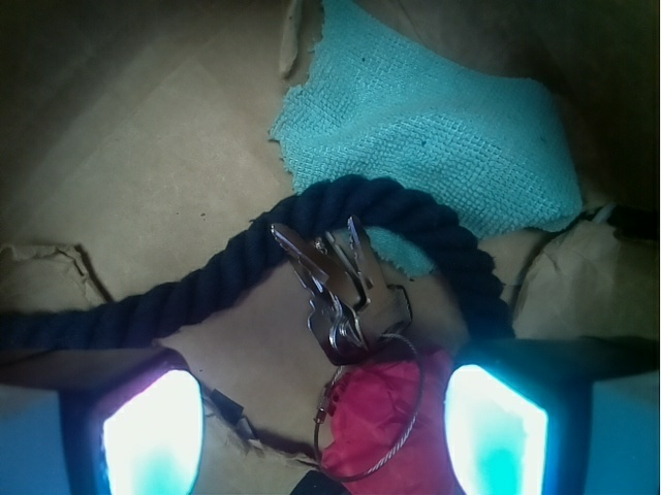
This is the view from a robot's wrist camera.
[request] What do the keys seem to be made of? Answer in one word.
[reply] Metal
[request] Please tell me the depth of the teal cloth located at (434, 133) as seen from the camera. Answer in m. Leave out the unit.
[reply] 0.112
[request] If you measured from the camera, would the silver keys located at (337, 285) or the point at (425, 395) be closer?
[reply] point at (425, 395)
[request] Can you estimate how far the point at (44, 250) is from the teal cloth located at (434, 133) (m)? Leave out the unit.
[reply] 0.138
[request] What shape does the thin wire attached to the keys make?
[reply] A rounded loop
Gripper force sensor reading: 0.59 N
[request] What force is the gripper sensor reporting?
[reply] The gripper sensor is reporting a force of 0.59 N.
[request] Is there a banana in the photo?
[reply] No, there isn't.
